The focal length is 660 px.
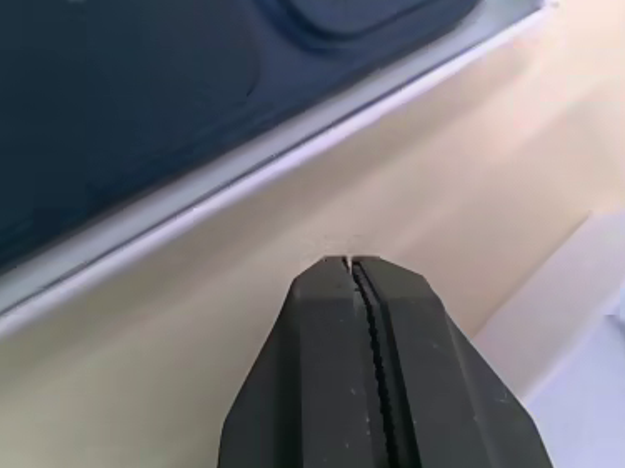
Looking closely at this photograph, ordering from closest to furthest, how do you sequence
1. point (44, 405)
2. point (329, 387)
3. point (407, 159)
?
point (329, 387), point (44, 405), point (407, 159)

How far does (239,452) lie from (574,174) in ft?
0.382

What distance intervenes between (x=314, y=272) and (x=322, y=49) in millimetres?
39

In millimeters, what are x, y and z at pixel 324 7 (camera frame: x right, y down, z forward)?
(2, -36, 104)

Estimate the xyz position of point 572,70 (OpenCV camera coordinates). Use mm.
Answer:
(61, -38, 156)

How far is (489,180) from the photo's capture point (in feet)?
0.462

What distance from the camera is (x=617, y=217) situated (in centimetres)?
13.6

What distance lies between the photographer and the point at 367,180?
0.125 meters

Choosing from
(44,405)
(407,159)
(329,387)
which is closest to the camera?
(329,387)

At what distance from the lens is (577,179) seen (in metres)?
0.153

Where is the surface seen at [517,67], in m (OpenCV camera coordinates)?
(0.045, -0.037, 0.147)

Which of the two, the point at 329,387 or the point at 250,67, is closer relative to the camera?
the point at 329,387

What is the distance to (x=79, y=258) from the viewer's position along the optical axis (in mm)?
93

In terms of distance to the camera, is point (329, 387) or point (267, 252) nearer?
point (329, 387)

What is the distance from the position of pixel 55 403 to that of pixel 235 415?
41 mm

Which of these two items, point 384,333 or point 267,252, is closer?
point 384,333

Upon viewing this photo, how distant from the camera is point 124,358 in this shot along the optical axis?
99 millimetres

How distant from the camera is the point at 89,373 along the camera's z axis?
97mm

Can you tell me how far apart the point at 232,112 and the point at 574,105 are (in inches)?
3.69

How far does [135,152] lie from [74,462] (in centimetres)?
4.7

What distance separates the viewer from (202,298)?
104 mm

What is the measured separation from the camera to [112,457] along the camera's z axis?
0.099 meters
